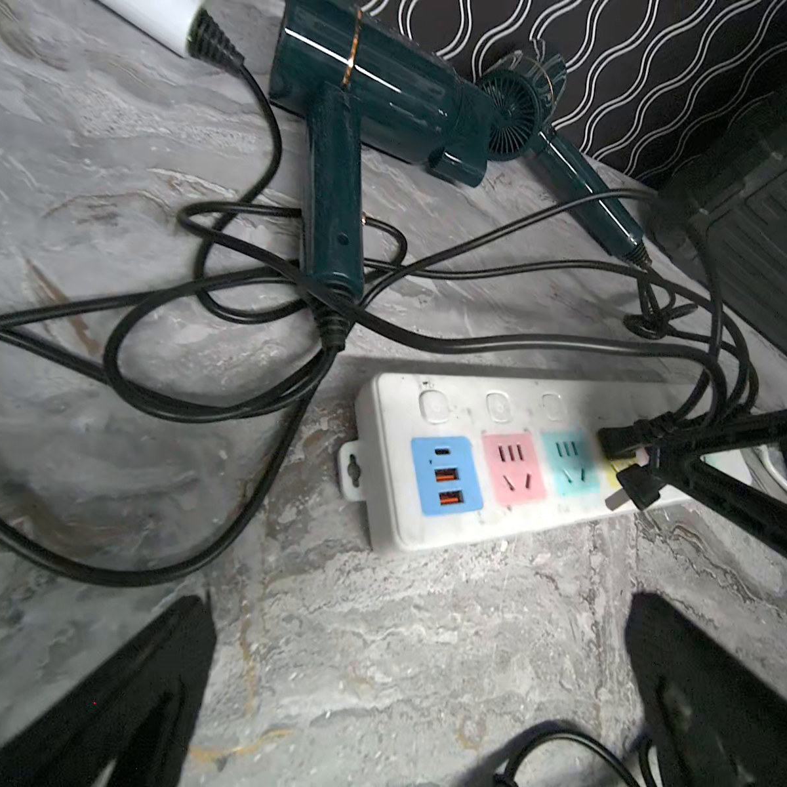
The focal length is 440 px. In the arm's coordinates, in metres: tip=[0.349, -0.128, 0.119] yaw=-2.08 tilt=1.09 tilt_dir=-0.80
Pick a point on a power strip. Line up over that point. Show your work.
Power strip: at (473, 460)
Going straight down, the gripper lands at: (293, 636)
Offset right in the image ≈ 0.069 m
Offset up in the image ≈ 0.071 m
Image right, in the arm's axes = (cos(yaw), sin(yaw)) = (cos(-2.08), sin(-2.08)) = (-0.487, -0.873)
Image up, in the arm's axes = (-sin(yaw), cos(yaw)) = (0.873, -0.487)
Move = offset right × image right + offset up × image up = 0.069 × (-0.487, -0.873) + 0.071 × (0.873, -0.487) = (0.028, -0.095) m
Target = tip + move = (0.349, -0.128) + (0.028, -0.095) = (0.377, -0.223) m
Length of the move = √(0.028² + (-0.095)²) = 0.099 m
Lined up before the move (within 0.02 m)? 0.099 ≥ 0.02, so no
